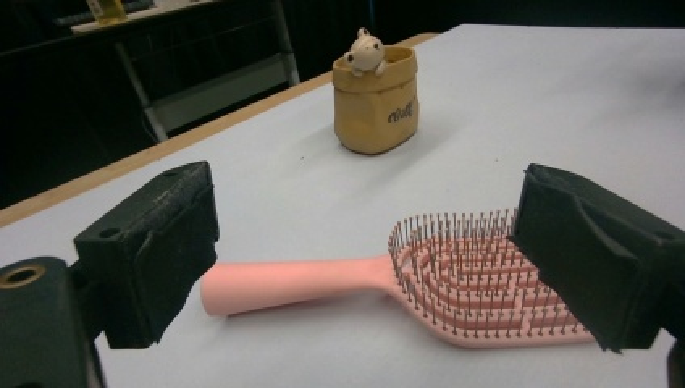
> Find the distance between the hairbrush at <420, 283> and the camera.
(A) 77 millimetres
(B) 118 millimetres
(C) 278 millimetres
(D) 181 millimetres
D
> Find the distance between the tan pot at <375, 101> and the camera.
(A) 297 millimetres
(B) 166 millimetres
A
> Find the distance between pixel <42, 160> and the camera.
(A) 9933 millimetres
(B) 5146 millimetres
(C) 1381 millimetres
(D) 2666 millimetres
C
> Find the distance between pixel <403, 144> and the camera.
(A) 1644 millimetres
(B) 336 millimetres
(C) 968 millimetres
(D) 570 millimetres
B
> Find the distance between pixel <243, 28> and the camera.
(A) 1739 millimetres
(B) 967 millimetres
A
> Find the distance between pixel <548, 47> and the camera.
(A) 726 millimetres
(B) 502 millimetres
B
